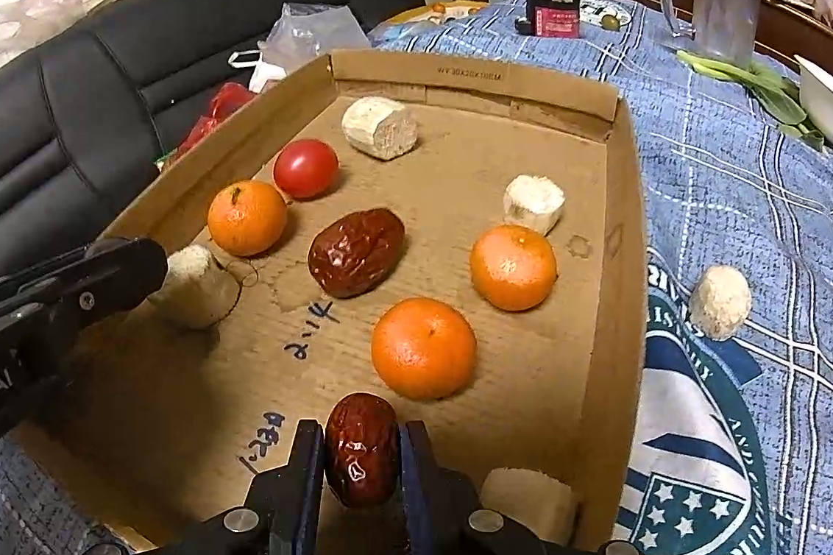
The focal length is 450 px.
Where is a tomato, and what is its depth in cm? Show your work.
Location: (306, 167)
Endpoints: (272, 170), (339, 170)
Apparent size = 339 − 272 = 67 px
Actual size ≈ 3.3 cm
Distance = focal length × actual size ÷ apparent size = 450 × 3.3 ÷ 67 = 22.2 cm
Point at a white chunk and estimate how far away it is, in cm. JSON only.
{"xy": [720, 301], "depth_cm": 13.7}
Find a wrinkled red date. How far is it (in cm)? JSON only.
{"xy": [362, 448], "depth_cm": 11.0}
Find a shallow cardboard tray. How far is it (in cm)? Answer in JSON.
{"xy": [627, 249], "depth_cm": 15.5}
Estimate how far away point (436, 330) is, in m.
0.136
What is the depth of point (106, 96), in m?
0.786
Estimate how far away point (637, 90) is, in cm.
26.4
